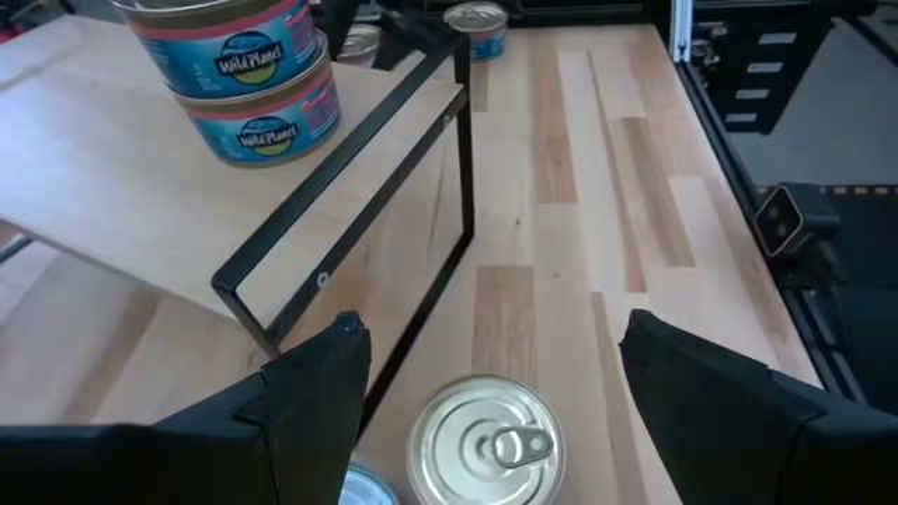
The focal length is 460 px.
forward gap from fingertips along the approach axis to the gold-topped can at <483, 448>	102 millimetres.
Image up/down needed from the gripper axis for the gold-topped can at <483, 448>	Down.
